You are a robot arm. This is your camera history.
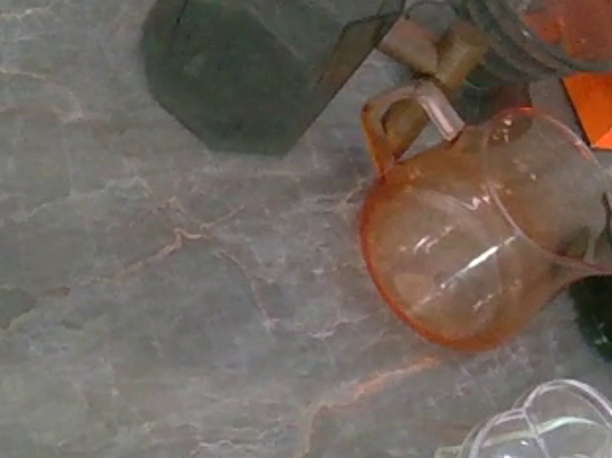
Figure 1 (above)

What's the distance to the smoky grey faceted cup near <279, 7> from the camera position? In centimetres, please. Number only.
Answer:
29.5
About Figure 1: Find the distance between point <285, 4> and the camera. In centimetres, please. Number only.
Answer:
29.4
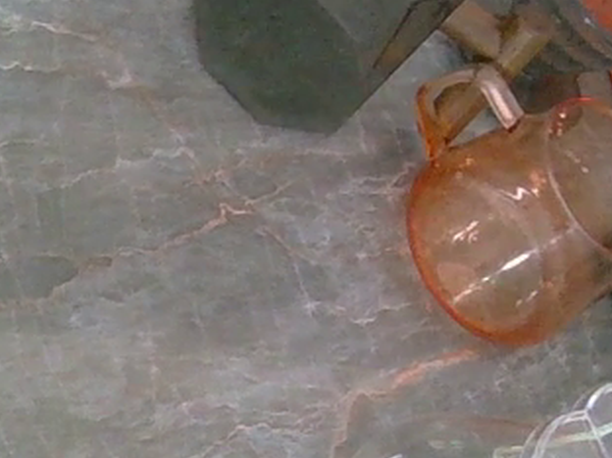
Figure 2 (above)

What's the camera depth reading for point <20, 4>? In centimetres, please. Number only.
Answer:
31.5
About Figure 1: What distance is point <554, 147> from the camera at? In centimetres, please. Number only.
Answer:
36.0
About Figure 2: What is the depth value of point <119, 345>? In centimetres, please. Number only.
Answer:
27.8
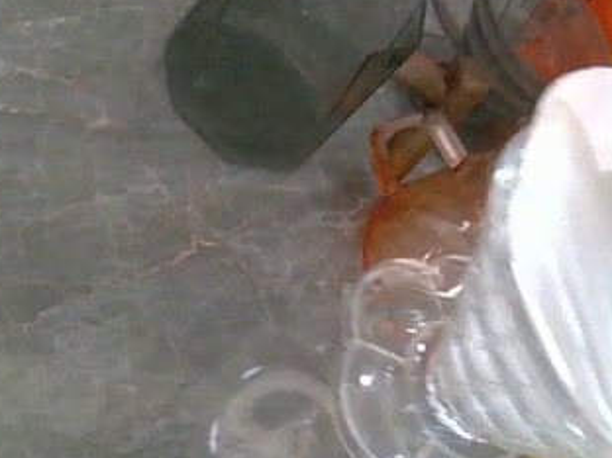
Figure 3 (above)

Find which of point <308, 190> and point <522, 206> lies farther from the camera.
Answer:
point <308, 190>
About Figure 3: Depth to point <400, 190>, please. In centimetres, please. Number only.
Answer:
38.9
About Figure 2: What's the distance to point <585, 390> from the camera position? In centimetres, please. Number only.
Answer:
38.7
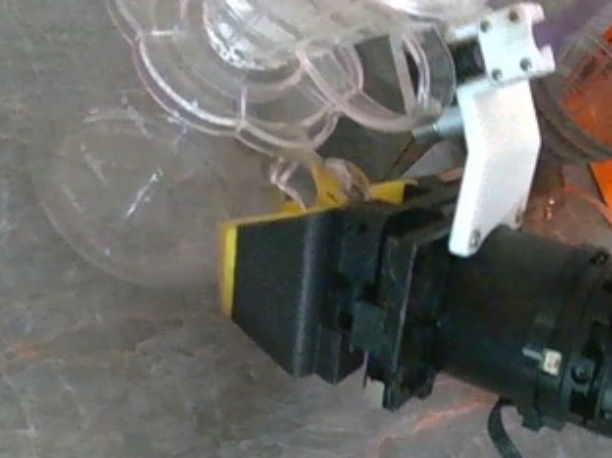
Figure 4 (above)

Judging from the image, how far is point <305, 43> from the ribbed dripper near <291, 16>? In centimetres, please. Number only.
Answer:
1.4
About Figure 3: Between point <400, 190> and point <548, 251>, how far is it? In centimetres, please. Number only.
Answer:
23.1
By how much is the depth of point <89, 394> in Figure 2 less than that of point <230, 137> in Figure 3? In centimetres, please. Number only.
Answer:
10.2
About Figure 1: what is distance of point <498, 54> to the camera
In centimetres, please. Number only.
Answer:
40.5
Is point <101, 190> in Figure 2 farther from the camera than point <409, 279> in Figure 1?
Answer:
No
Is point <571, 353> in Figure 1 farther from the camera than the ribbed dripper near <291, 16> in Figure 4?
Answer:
Yes
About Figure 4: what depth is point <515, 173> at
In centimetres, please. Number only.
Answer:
24.8
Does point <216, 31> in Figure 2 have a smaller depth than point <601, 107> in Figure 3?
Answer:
No
